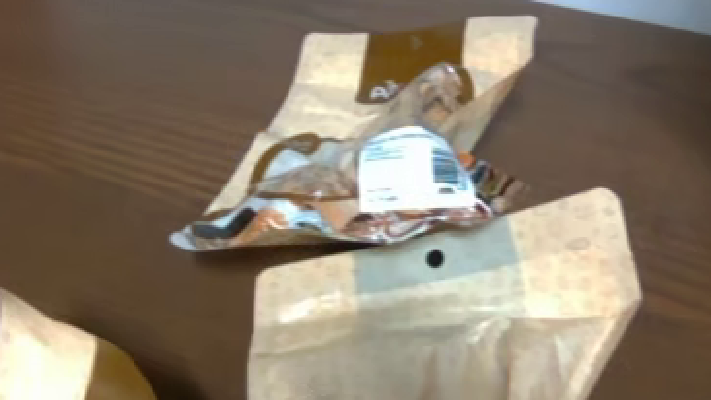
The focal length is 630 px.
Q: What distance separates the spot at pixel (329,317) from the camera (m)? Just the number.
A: 0.259
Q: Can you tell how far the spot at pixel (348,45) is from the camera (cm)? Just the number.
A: 43.3
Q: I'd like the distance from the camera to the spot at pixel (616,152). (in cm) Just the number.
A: 38.3
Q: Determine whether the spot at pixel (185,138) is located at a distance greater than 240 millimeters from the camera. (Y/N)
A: Y
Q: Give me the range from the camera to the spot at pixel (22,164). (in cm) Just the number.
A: 34.5
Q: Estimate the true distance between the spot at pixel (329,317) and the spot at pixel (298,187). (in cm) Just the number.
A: 6.9
